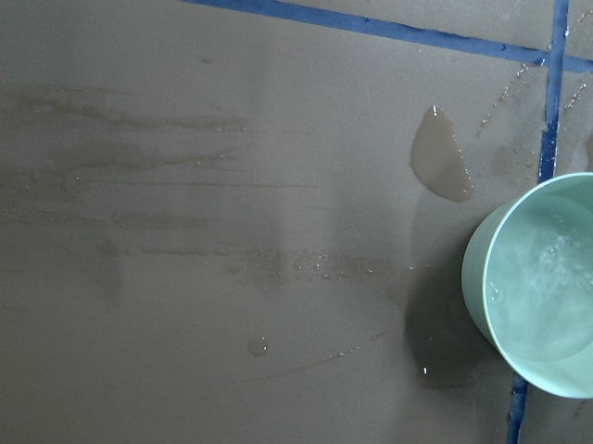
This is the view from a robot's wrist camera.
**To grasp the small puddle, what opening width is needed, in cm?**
3.3

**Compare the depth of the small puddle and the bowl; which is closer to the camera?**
bowl

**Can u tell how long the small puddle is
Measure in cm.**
5.3

